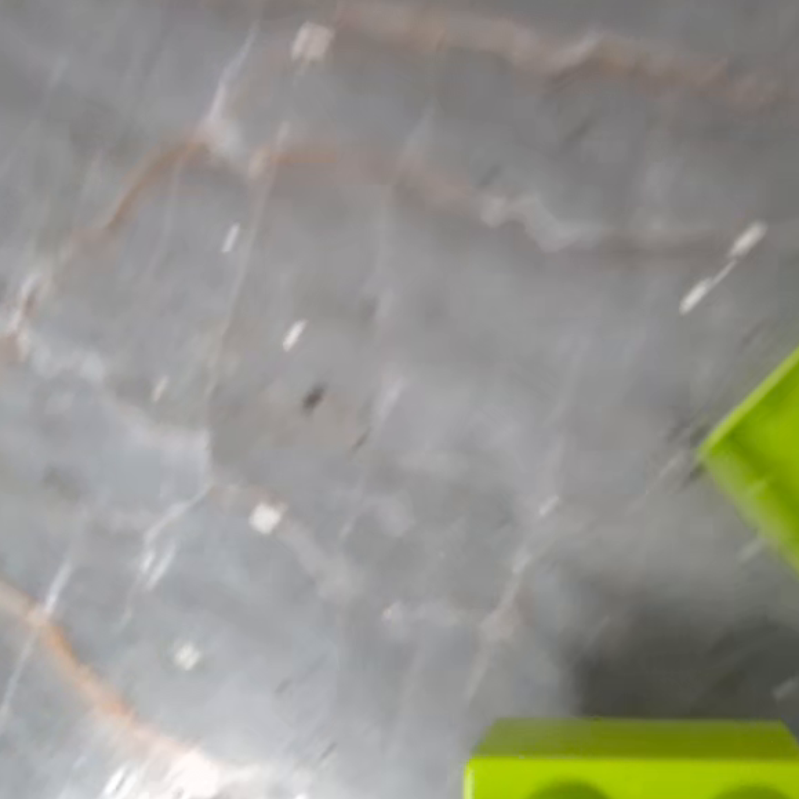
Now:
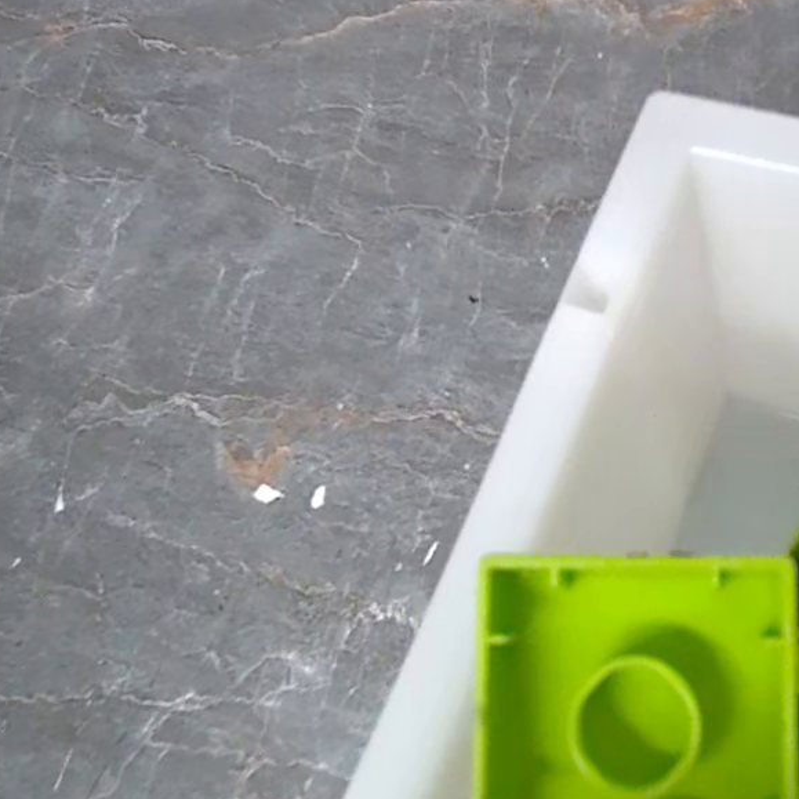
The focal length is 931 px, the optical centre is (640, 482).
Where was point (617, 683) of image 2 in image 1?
moved
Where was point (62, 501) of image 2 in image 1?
out of view
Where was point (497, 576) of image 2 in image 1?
moved
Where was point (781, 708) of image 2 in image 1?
moved
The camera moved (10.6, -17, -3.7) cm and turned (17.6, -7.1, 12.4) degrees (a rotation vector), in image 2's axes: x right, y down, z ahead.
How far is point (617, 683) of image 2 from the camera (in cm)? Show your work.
In image 1: it moved, so can't triangulate
Depth by eye ≈ 9.4 cm
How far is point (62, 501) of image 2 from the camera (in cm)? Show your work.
In image 1: out of view, so can't triangulate
Depth by eye ≈ 24.0 cm
